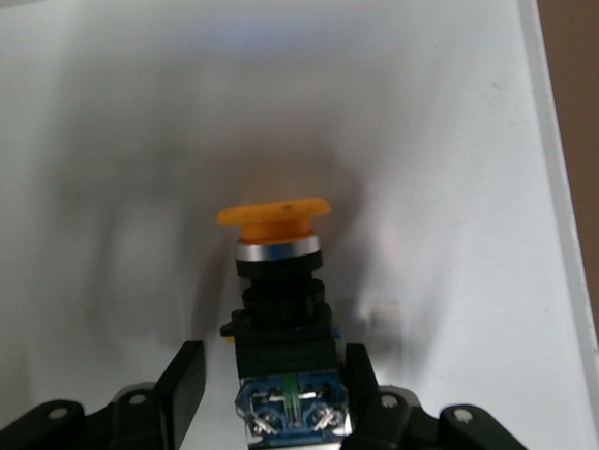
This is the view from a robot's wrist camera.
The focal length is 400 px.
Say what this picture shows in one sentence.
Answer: It shows a push button switch on a light, glossy surface, with a gripper's two fingers on either side of its lower end.
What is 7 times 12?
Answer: It is 84.
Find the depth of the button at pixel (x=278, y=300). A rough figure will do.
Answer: 13 centimetres
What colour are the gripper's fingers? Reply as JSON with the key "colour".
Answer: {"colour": "black"}
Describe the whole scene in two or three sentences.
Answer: A push button switch with a mushroom-shaped top lies on a shiny pale surface. Two black gripper fingers reach in from the bottom of the view, one on each side of the switch's lower end. A strip of brown shows beyond the surface's edge on the right.
